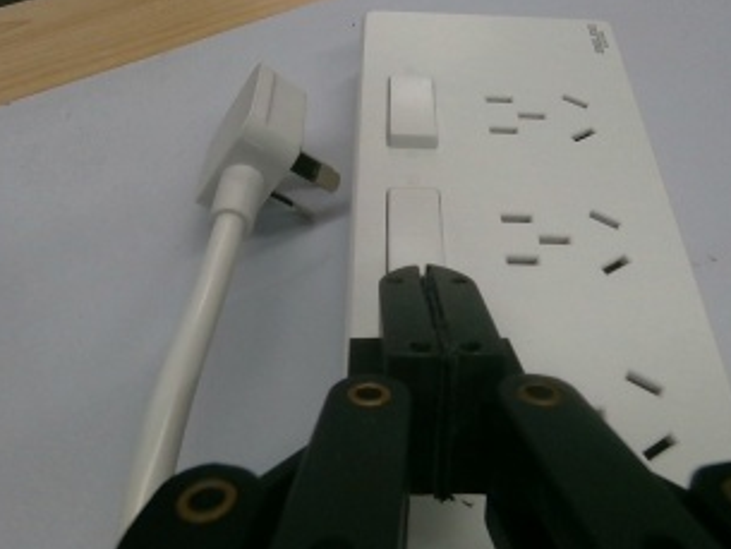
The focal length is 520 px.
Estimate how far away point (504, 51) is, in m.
0.168
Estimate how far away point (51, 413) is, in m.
0.132
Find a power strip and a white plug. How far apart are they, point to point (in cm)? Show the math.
Power strip: at (511, 190), depth ~ 13.9 cm
White plug: at (255, 154), depth ~ 13.3 cm
Gap across the image ~ 6.8 cm
Depth gap = 13.9 - 13.3 = 0.6 cm
Straight-line distance = sqrt(gap across the image**2 + depth gap**2) = sqrt(6.8**2 + 0.6**2) = 6.8 cm
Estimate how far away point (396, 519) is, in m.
0.051
